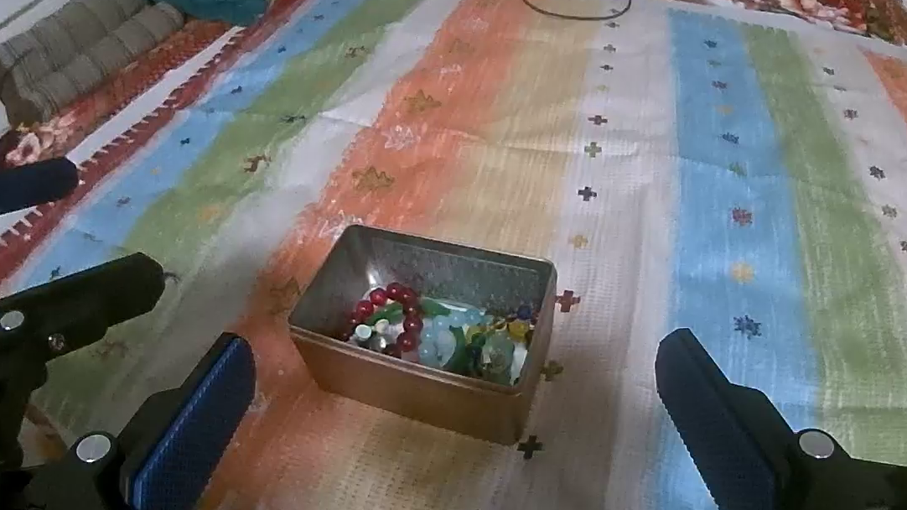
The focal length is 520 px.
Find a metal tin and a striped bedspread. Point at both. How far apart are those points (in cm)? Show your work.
Metal tin: at (365, 259), depth ~ 35.2 cm
Striped bedspread: at (816, 199), depth ~ 40.1 cm
Offset in the image plane ~ 40.0 cm
Depth offset = 40.1 - 35.2 = 4.9 cm
Straight-line distance = sqrt(offset in the image plane**2 + depth offset**2) = sqrt(40.0**2 + 4.9**2) = 40.3 cm
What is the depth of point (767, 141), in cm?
46.6
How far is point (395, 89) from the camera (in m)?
0.575
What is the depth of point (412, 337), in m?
0.331
